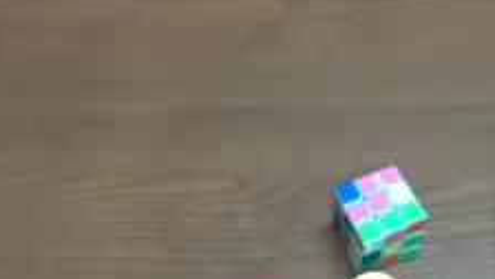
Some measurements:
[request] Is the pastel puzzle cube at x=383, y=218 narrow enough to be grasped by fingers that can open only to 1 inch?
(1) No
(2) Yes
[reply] 1
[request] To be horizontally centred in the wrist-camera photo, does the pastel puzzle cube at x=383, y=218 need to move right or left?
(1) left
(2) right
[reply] 1
